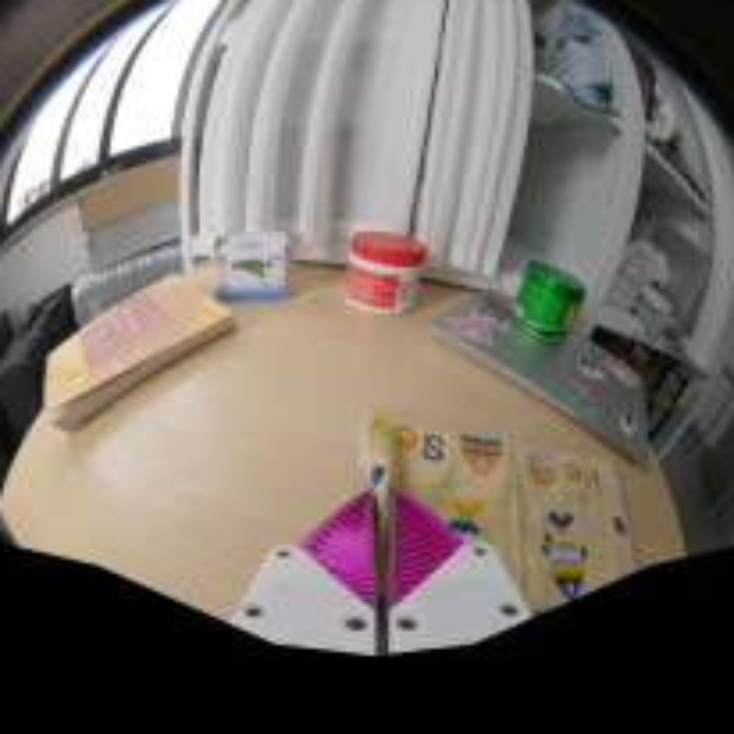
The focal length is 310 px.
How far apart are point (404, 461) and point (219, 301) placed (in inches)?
13.05

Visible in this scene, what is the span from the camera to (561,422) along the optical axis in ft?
0.896

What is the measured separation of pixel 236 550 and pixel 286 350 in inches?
8.15

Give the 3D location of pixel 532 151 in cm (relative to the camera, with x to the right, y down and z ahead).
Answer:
(45.6, -60.8, 61.3)

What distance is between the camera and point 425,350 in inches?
13.54

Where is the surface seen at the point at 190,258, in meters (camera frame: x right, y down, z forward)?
(-0.340, -0.210, 0.504)

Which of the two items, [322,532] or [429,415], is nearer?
[322,532]

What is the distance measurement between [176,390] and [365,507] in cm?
22.0

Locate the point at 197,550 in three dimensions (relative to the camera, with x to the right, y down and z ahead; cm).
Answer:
(-10.6, 11.2, 14.6)

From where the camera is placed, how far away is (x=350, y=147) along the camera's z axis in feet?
1.222

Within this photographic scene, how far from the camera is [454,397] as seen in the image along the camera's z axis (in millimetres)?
287

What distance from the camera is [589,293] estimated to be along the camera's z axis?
18.49 inches

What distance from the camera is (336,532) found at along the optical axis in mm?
107

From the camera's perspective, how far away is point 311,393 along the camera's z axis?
0.270 metres

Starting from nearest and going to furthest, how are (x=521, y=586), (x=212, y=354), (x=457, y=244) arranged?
(x=521, y=586)
(x=212, y=354)
(x=457, y=244)

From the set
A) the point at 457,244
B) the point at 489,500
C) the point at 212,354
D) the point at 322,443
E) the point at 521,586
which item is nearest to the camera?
the point at 521,586

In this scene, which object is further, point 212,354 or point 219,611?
point 212,354

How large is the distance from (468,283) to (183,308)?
0.429 m

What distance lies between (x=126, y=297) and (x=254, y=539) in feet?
2.440

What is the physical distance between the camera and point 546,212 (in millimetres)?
655

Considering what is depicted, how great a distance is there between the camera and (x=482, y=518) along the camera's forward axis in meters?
0.175

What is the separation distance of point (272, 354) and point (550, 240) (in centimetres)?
72.7
